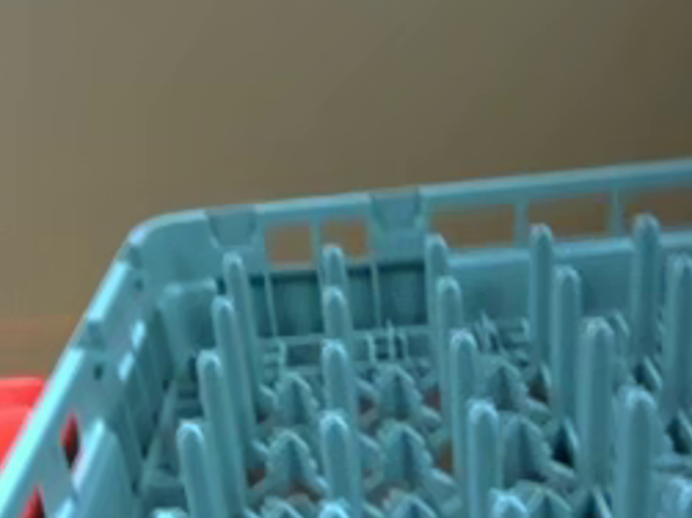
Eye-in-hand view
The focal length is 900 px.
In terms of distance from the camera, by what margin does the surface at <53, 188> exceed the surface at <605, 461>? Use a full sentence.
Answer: From the camera, the surface at <53, 188> is more distant than the surface at <605, 461> by 20.3 cm.
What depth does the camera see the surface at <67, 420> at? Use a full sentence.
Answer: The surface at <67, 420> lies at roughly 37.1 cm from the camera.
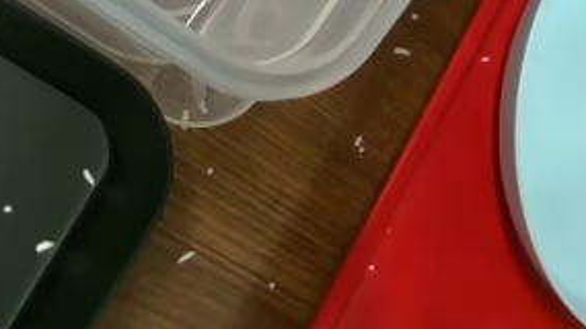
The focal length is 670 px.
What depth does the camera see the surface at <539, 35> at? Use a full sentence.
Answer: The surface at <539, 35> lies at roughly 23.6 cm from the camera.
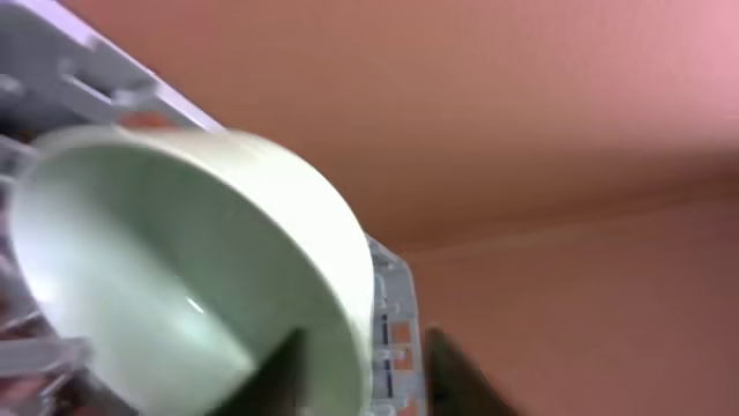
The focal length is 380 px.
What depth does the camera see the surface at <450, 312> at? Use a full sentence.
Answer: The surface at <450, 312> lies at roughly 64.4 cm from the camera.
